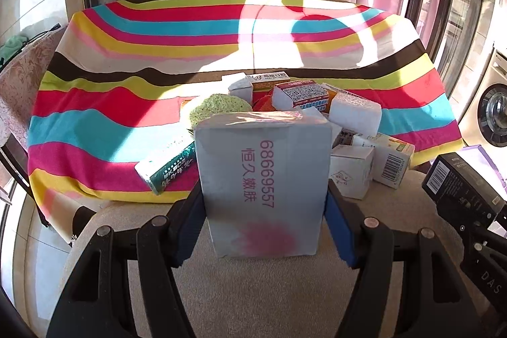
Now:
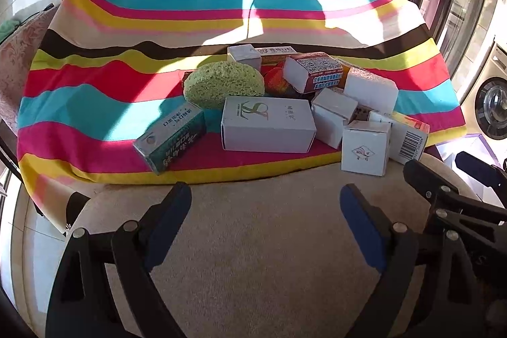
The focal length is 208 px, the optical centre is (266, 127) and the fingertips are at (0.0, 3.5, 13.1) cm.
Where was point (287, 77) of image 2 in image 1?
[276, 105]
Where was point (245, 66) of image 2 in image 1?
[233, 98]
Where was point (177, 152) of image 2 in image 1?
[175, 175]
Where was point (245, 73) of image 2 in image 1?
[233, 104]
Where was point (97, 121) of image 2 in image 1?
[103, 144]
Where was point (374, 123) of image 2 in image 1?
[356, 148]
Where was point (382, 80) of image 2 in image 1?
[367, 104]
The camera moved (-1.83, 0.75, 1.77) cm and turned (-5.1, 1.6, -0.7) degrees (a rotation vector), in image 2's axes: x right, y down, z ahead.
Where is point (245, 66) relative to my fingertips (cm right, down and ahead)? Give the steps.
Match in image 1: (233, 98)
Lens distortion: small
With the camera's turn undone = (233, 98) rotated by (5.1, -1.6, 0.7) degrees = (227, 78)
Shift in x = 227 − 245 = -18 px
Pixels from centre = 227 − 266 = -39 px
Depth = (focal length × move right − pixels from centre × move ahead) ÷ shift = (208 × (-1.83) − (-39) × 1.77) ÷ (-18) = (-380.64 − (-69.03)) ÷ (-18) = -311.61 ÷ (-18) = 17.3 cm
Right of the camera ≈ -1.8 cm
Down from the camera ≈ -5.3 cm
From the fingertips = (right, down, depth) − fingertips = (-1.8, -5.3, 17.3) − (0.0, 3.5, 13.1) = (-1.8, -8.8, 4.2) cm
Between the fingers? no
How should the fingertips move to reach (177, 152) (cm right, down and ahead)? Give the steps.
Match in image 1: (175, 175)
Lens distortion: small
With the camera's turn undone = (175, 175) rotated by (5.1, -1.6, 0.7) degrees = (169, 155)
Shift in x = 169 − 177 = -8 px, too small to triangulate
Depth ≈ 17.4 cm
Right of the camera ≈ -8.0 cm
Down from the camera ≈ 2.2 cm
From the fingertips = (right, down, depth) − fingertips = (-8.0, 2.2, 17.4) − (0.0, 3.5, 13.1) = (-8.0, -1.3, 4.3) cm
Between the fingers? no
